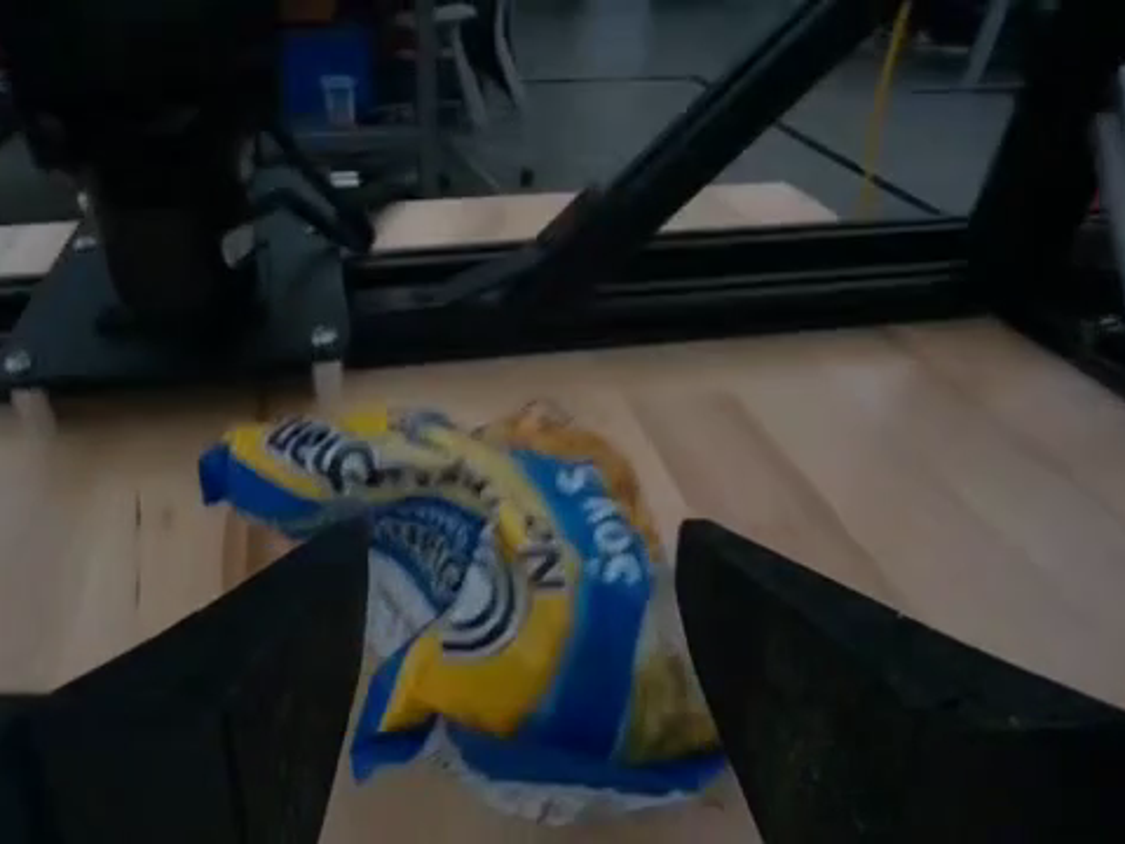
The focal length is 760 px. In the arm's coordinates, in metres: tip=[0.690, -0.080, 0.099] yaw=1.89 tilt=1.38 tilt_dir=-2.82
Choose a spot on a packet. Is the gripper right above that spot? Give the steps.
Packet: pixel (474, 584)
Spot straight below the gripper: (528, 724)
Error right in the image ≈ -0.009 m
Error up in the image ≈ 0.021 m
Image right, in the arm's axes = (cos(yaw), sin(yaw)) = (cos(1.89), sin(1.89)) = (-0.314, 0.949)
Image up, in the arm's axes = (-sin(yaw), cos(yaw)) = (-0.949, -0.314)
Move = error right × image right + error up × image up = -0.009 × (-0.314, 0.949) + 0.021 × (-0.949, -0.314) = (-0.017, -0.015) m
New position = tip + move = (0.690, -0.080) + (-0.017, -0.015) = (0.673, -0.095) m
Length of the move = √((-0.017)² + (-0.015)²) = 0.023 m
Lined up (within 0.02 m)? 0.023 ≥ 0.02, so no
